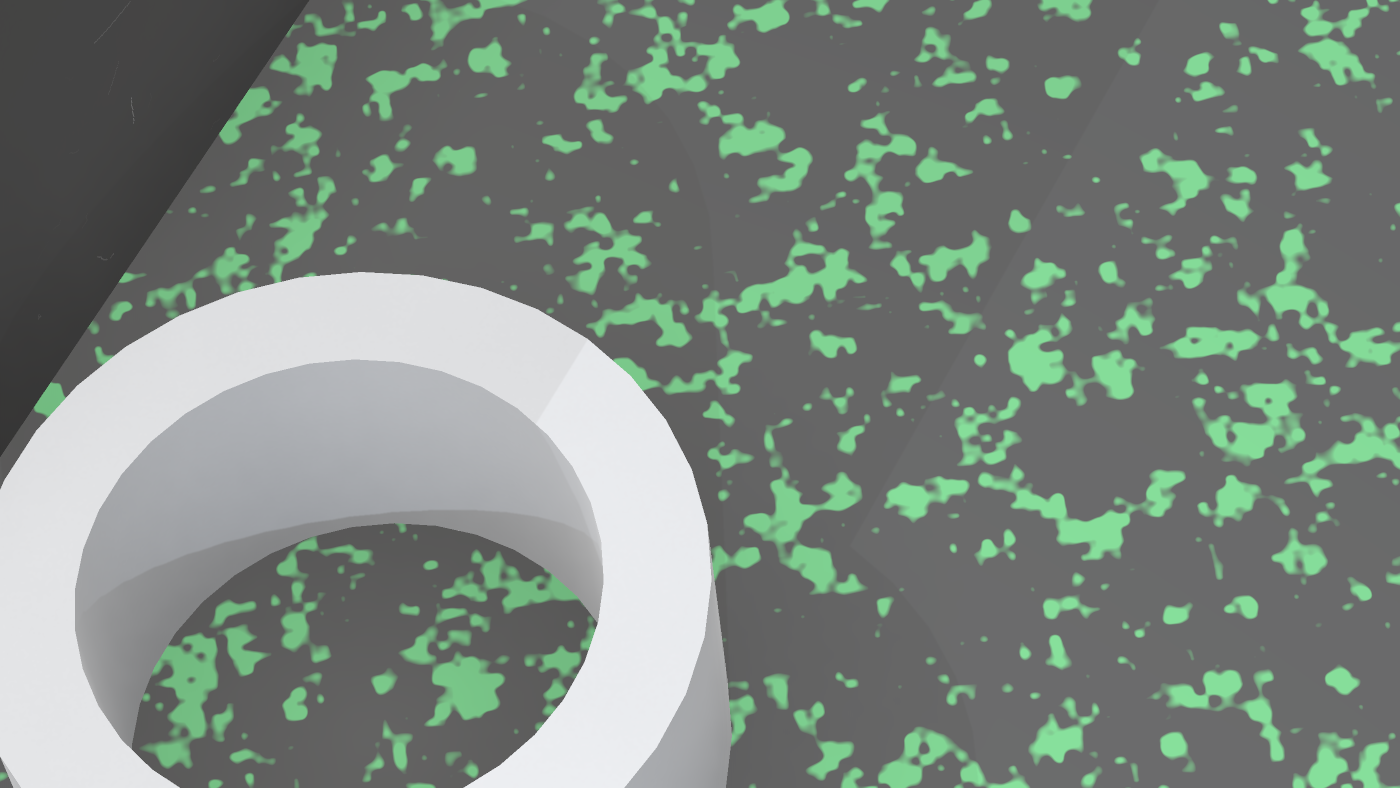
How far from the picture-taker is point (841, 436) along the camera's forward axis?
72.3 centimetres

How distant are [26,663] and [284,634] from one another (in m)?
0.06

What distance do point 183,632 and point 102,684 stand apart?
3.5 centimetres

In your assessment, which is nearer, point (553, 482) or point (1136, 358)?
point (553, 482)

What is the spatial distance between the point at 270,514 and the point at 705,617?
0.291 ft

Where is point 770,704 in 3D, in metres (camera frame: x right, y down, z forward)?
(0.011, 0.047, 0.698)

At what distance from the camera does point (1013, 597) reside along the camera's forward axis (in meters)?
0.70

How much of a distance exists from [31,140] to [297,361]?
58mm

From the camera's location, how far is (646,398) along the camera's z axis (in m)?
0.67

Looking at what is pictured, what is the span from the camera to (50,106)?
2.301 feet

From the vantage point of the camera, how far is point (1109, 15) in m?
0.76

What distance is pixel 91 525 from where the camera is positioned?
667mm

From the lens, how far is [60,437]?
2.215ft

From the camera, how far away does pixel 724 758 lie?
687mm

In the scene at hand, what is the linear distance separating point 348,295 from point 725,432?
0.07 meters

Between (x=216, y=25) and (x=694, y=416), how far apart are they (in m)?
0.10

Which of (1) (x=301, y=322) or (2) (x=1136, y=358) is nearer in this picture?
(1) (x=301, y=322)

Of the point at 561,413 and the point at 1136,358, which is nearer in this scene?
the point at 561,413

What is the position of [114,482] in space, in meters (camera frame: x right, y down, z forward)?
(-0.085, 0.013, 0.670)

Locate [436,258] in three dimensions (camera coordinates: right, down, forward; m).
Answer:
(-0.043, -0.022, 0.745)

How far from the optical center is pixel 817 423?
2.375ft
